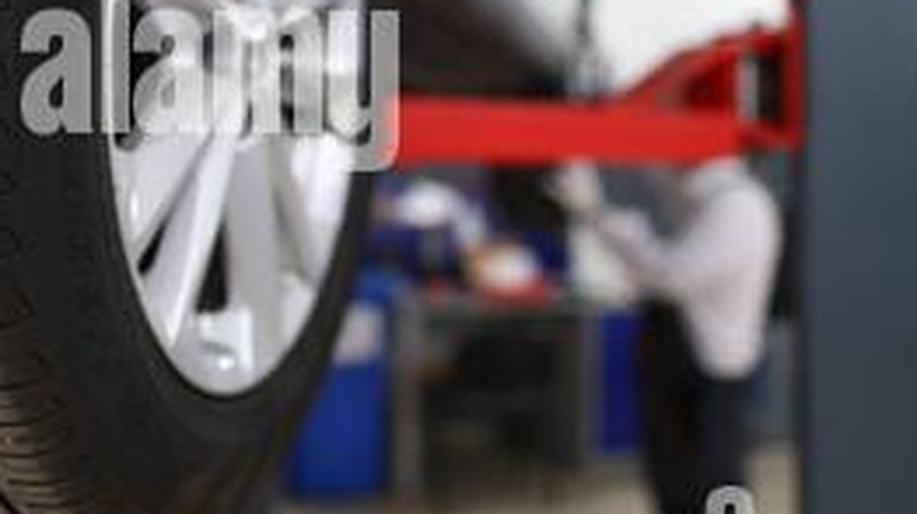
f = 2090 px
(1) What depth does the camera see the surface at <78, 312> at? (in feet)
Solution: The camera depth at the surface at <78, 312> is 8.7 ft.
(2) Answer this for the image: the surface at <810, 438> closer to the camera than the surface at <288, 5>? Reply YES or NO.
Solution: NO
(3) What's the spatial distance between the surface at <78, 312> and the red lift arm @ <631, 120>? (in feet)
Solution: A string stretched from the surface at <78, 312> to the red lift arm @ <631, 120> would measure 5.0 ft.
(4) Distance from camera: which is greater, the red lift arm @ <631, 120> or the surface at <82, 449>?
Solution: Seen from the camera, of the red lift arm @ <631, 120> and the surface at <82, 449> the further one is the red lift arm @ <631, 120>.
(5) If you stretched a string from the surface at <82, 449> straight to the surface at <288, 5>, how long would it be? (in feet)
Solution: The estimated distance from the surface at <288, 5> to the surface at <82, 449> is 2.4 ft.
